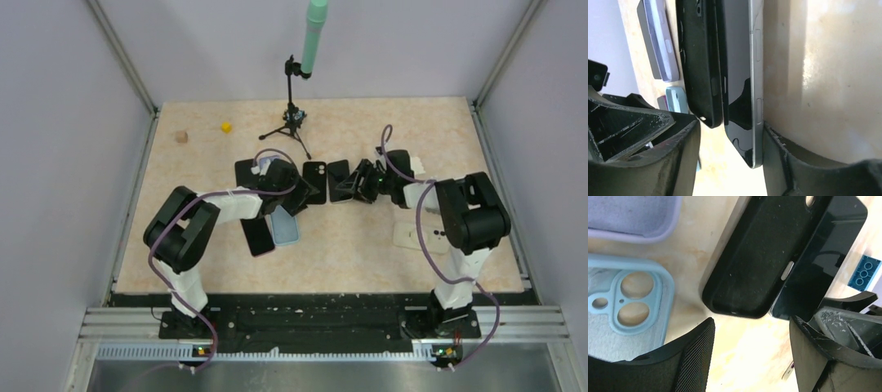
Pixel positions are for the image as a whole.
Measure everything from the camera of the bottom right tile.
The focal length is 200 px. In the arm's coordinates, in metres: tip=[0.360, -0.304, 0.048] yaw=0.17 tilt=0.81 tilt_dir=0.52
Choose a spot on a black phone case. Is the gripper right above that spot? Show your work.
Black phone case: at (757, 253)
Where the gripper would land: (731, 305)
Offset right in the picture ≈ 0.026 m
Offset up in the picture ≈ 0.039 m
Picture right, in the arm's axes = (cos(yaw), sin(yaw)) = (cos(0.17), sin(0.17)) = (0.986, 0.169)
Picture up, in the arm's axes = (-sin(yaw), cos(yaw)) = (-0.169, 0.986)
Move = offset right · picture right + offset up · picture up = 0.026 · (0.986, 0.169) + 0.039 · (-0.169, 0.986) = (0.019, 0.043) m
Goal = tip + move = (0.360, -0.304) + (0.019, 0.043) = (0.379, -0.261) m
Length of the move = √(0.019² + 0.043²) = 0.047 m
Lined up (within 0.02 m)? 0.047 ≥ 0.02, so no
